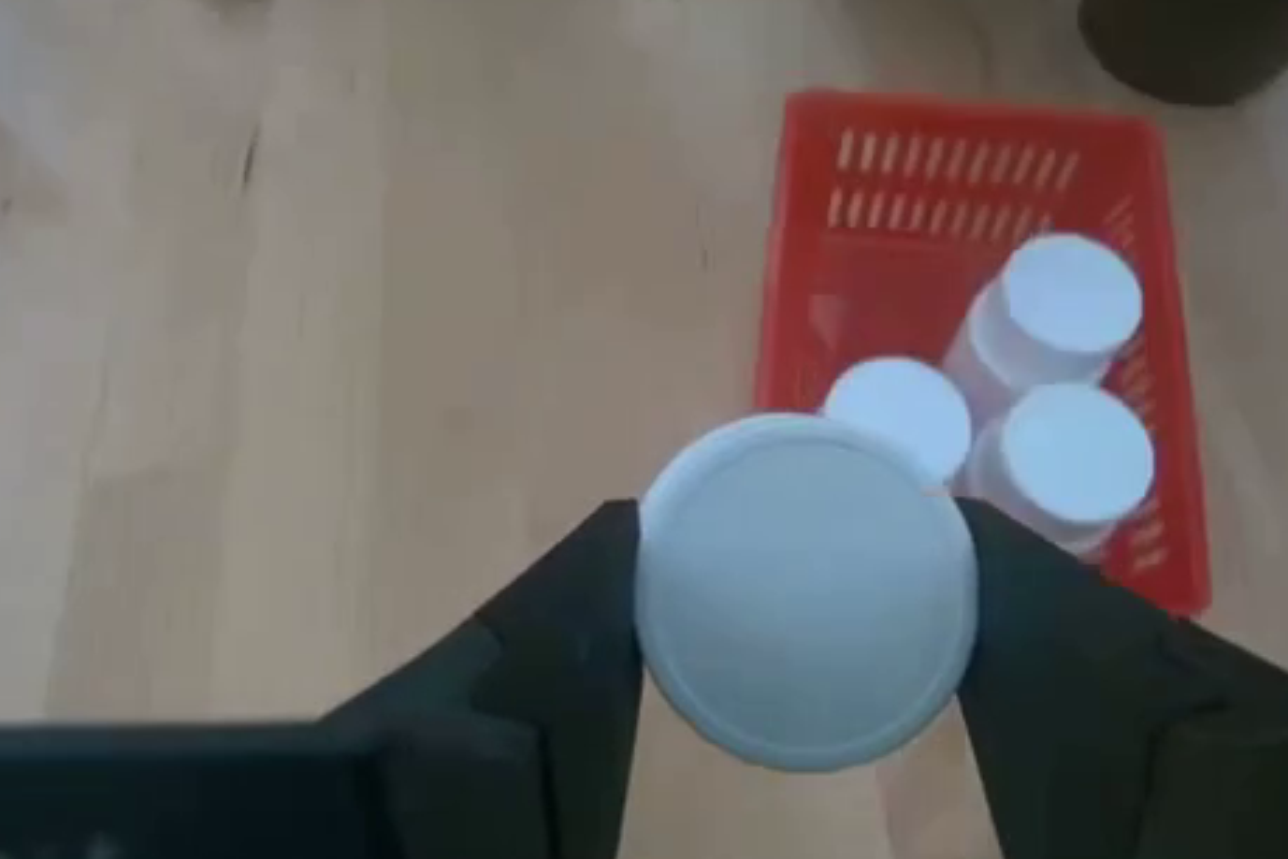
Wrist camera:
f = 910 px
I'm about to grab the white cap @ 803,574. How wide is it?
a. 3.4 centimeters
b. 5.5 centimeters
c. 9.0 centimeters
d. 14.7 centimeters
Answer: a
